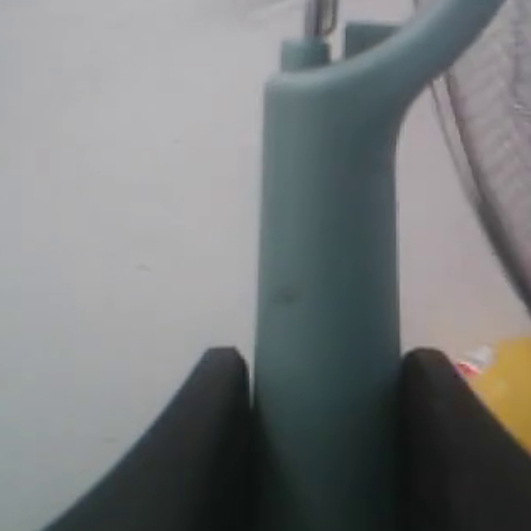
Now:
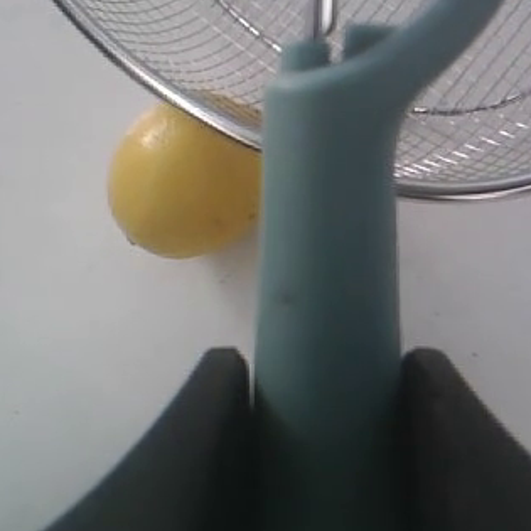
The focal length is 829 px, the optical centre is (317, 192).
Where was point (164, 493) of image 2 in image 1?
on the gripper
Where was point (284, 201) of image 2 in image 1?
moved
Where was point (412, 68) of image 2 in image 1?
moved
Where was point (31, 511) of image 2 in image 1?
out of view
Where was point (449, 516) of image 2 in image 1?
on the gripper
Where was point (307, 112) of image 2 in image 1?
moved
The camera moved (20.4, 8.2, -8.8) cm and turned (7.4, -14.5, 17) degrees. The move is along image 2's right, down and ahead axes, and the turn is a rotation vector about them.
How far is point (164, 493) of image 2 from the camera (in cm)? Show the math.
In image 1: it moves with the camera, so can't triangulate
Depth by eye ≈ 8.1 cm
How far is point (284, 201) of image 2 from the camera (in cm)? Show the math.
In image 1: it moved, so can't triangulate
Depth by eye ≈ 10.7 cm
